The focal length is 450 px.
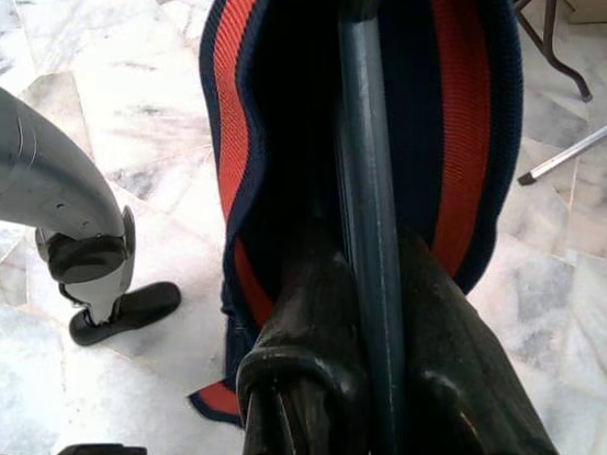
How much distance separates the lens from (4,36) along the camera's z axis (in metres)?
1.13

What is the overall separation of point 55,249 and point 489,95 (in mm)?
458

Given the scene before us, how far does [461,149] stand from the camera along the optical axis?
0.314 feet

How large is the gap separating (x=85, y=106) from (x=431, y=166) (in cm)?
112.2

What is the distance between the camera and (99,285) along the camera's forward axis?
0.53 meters

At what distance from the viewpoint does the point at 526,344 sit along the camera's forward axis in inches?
33.71

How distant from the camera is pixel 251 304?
0.10 m

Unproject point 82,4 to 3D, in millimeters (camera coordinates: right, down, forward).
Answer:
(-621, -628, 1222)

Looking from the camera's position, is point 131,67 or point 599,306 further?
point 131,67

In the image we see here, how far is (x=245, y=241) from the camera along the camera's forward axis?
0.09 m

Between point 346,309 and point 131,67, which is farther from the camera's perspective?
point 131,67

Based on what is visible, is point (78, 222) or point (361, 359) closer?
point (361, 359)

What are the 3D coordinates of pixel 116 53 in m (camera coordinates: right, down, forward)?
(-0.487, -0.456, 1.137)

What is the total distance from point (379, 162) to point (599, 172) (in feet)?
4.12

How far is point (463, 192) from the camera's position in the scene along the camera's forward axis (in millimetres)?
100

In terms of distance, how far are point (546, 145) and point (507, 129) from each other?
1.19 metres

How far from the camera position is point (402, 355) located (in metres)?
0.06

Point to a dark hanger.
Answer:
[371,225]
